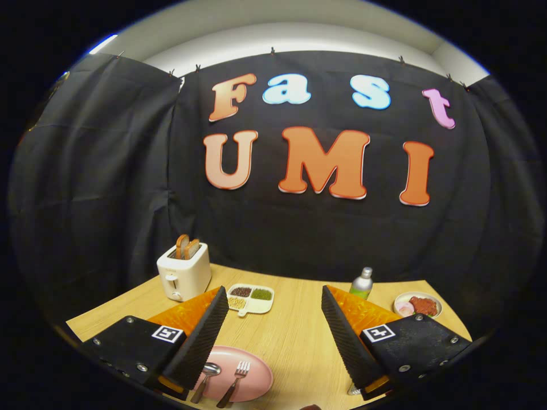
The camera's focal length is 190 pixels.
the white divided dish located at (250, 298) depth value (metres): 0.548
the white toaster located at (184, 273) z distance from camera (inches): 18.2
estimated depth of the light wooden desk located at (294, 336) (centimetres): 37.8
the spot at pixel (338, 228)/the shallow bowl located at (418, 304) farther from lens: spot at pixel (338, 228)
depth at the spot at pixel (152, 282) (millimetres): 566
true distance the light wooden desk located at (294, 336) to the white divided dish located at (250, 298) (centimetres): 21.9
